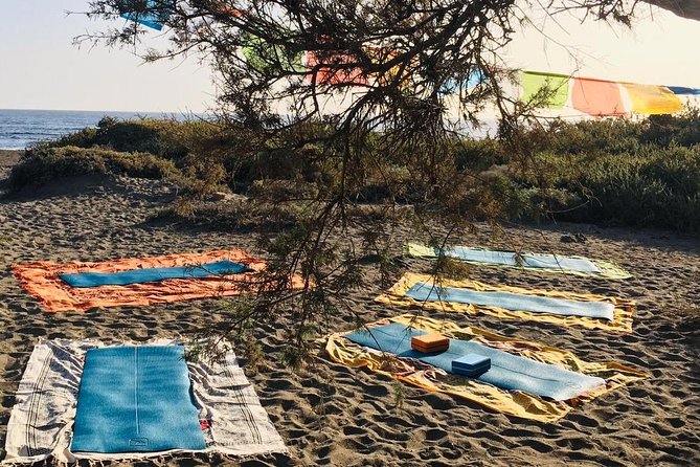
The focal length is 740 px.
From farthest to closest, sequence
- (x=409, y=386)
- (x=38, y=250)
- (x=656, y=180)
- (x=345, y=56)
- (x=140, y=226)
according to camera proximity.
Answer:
1. (x=656, y=180)
2. (x=140, y=226)
3. (x=38, y=250)
4. (x=409, y=386)
5. (x=345, y=56)

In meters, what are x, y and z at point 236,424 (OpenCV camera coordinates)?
(-0.63, 1.07, 4.13)

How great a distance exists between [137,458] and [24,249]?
6292 mm

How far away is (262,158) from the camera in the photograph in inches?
115

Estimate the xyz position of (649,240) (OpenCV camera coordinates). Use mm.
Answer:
(4627, 105, 11406)

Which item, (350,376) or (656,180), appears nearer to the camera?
(350,376)

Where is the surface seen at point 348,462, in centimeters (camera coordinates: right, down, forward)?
(-1, 117, 377)

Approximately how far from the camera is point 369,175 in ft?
11.4

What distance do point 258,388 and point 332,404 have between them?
52 cm

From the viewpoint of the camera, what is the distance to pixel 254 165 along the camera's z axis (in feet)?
9.86

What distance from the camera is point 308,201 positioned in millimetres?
3453

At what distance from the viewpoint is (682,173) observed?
43.0ft

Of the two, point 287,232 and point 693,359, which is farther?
point 693,359

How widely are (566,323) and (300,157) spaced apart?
4.34 metres

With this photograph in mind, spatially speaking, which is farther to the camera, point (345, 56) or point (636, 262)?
point (636, 262)

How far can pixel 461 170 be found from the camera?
345 centimetres

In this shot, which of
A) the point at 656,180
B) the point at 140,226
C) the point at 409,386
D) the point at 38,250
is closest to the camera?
the point at 409,386

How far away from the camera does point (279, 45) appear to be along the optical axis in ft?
9.80

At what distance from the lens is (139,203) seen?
1319 cm

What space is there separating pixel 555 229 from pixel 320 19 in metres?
9.94

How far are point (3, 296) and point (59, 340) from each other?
5.51 ft

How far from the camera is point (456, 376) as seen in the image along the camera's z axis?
5.07m

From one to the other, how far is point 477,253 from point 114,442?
6.50m
